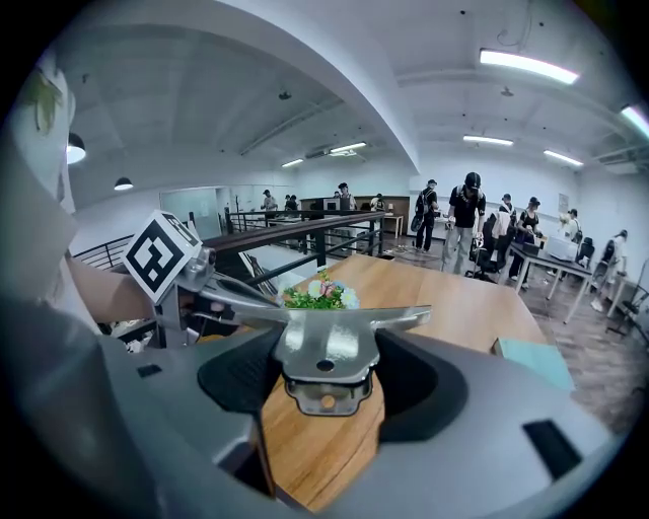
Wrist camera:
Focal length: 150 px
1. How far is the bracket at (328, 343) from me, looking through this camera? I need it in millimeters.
Close to 80 millimeters.
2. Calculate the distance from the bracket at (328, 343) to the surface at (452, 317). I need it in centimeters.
Just about 55 centimeters.
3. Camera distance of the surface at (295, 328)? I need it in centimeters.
It's roughly 9 centimeters from the lens.
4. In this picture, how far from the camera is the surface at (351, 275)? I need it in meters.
That's 0.74 meters.
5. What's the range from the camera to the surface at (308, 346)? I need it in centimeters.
About 8 centimeters from the camera.
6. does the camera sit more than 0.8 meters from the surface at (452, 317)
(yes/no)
no
